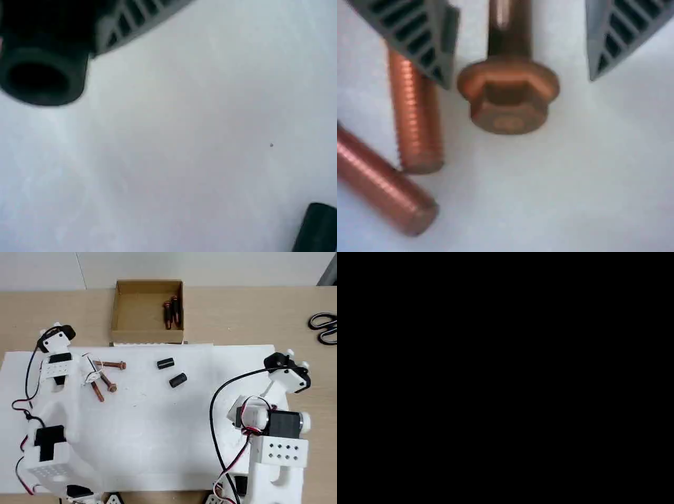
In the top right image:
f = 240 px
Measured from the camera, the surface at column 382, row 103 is 12.7 cm away.
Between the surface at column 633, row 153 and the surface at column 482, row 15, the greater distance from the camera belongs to the surface at column 633, row 153.
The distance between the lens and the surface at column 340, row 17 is 11.3 cm.
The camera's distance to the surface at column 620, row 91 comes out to 12.9 cm.
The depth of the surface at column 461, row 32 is 11.8 cm.
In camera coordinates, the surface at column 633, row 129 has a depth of 13.6 cm.
